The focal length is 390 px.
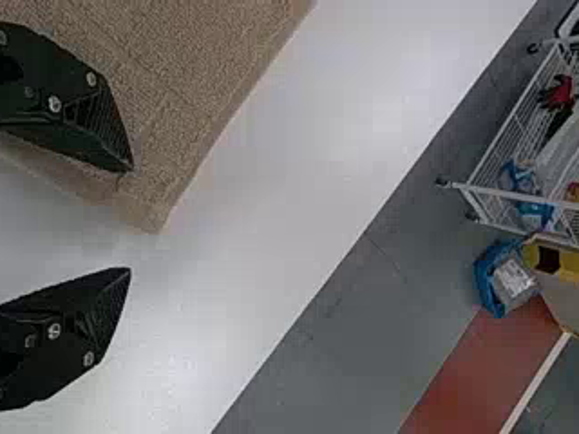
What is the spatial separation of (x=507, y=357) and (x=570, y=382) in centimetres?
90.5

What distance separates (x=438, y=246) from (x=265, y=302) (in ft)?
4.90

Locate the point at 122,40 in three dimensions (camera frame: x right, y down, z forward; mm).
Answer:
(-79, -83, 179)

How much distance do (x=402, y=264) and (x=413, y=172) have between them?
0.35 m

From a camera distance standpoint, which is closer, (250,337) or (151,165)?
(151,165)

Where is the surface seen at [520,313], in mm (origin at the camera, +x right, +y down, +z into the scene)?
(1191, 503, 2092)

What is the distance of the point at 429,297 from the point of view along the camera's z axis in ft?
5.45

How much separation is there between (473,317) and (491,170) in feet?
2.31

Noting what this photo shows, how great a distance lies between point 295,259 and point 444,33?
191 mm

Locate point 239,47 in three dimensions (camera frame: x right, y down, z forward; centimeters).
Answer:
(-2.7, -9.0, 20.8)

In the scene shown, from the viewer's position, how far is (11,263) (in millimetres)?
176

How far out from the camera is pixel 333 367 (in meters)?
1.47

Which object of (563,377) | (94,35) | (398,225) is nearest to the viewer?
(94,35)

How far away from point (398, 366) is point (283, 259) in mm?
1597

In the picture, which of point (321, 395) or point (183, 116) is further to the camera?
point (321, 395)

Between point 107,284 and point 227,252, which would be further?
point 227,252

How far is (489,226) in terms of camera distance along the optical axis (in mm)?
1765

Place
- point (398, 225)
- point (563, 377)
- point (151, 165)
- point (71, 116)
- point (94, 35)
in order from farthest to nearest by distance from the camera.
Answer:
point (563, 377) > point (398, 225) > point (151, 165) > point (94, 35) > point (71, 116)

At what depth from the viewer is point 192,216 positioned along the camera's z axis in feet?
0.71

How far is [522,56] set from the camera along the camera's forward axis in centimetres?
160.5

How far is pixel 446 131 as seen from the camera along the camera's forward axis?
1.48m

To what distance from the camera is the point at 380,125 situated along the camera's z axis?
0.885 feet

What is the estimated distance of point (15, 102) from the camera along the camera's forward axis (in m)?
0.12
